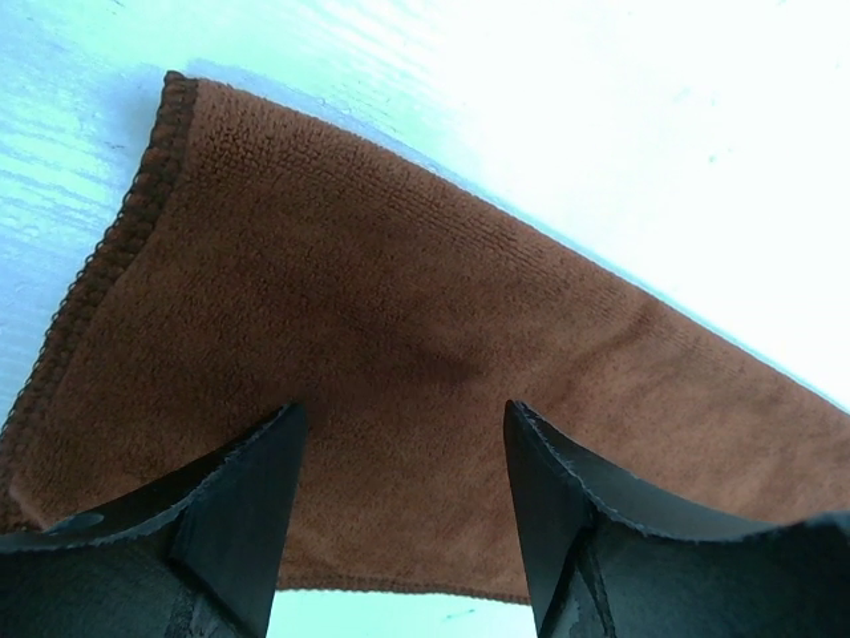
The side offset from the fingertips to the brown towel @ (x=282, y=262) works out to 29 millimeters to the left.
Along the tool axis, the brown towel sits beyond the tool tip by 15 millimeters.
